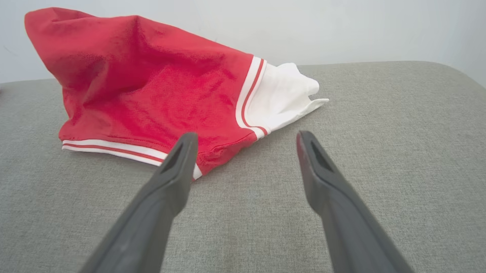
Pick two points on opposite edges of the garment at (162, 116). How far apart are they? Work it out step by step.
Actual size ≈ 14.5 cm
Endpoints: (151, 164), (183, 30)
Size in pixels = √((183 − 151)² + (164 − 30)²) = 138 px
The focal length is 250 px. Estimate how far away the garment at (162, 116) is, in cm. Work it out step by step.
Distance = focal length × actual size ÷ size in pixels = 250 × 14.5 ÷ 138 = 26.3 cm
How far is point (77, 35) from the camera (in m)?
0.214
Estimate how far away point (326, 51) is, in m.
0.615
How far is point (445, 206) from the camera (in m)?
0.213
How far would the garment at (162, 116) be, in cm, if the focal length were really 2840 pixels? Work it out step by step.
Distance = focal length × actual size ÷ size in pixels = 2840 × 14.5 ÷ 138 = 298.4 cm
